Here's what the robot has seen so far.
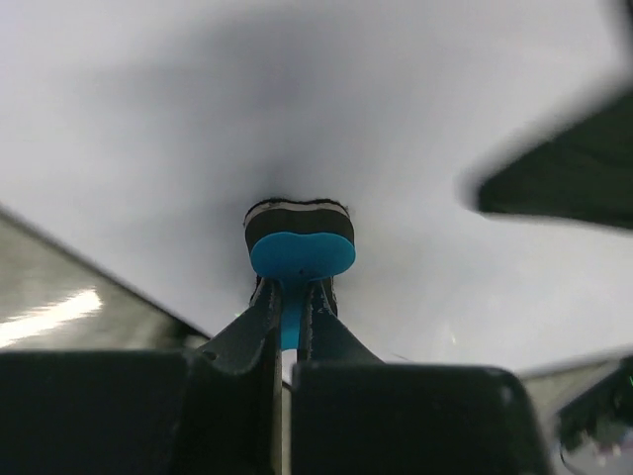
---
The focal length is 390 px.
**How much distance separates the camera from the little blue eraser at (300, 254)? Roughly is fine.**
roughly 0.13 m

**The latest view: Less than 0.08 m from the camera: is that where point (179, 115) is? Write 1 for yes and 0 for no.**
0

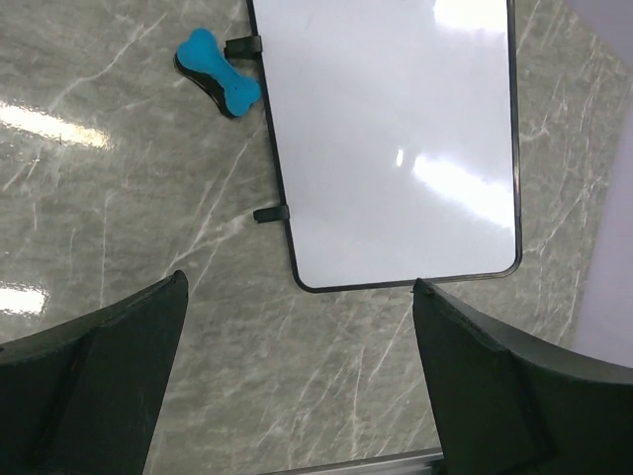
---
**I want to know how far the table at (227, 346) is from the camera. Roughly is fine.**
roughly 0.38 m

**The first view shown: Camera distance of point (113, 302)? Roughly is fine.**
roughly 0.18 m

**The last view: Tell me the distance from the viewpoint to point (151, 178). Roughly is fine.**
roughly 0.33 m

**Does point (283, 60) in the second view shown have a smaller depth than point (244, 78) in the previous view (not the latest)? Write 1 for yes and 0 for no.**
0

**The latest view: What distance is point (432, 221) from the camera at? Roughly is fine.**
roughly 0.35 m

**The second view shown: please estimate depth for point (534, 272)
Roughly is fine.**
roughly 0.64 m

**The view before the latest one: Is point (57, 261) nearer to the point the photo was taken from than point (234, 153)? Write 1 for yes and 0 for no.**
0

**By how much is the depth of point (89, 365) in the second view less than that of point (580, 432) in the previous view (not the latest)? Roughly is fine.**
0.37 m

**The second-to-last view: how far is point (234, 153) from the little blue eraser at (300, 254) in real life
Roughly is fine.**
roughly 0.04 m

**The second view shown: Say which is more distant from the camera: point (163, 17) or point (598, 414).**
point (163, 17)

